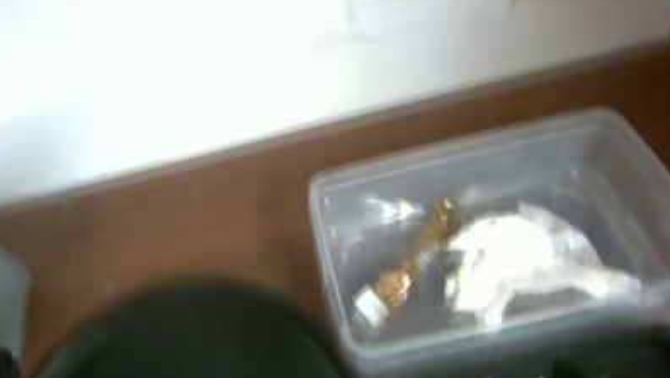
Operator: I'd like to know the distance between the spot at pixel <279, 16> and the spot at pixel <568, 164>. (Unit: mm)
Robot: 361
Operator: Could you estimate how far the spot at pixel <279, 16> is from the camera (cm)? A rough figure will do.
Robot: 58
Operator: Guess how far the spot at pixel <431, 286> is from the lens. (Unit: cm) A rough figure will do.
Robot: 58
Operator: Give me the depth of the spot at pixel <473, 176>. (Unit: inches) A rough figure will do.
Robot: 24
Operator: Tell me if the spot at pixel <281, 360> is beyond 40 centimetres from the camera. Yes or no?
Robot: Yes.
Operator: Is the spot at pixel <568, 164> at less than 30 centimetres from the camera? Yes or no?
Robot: No.
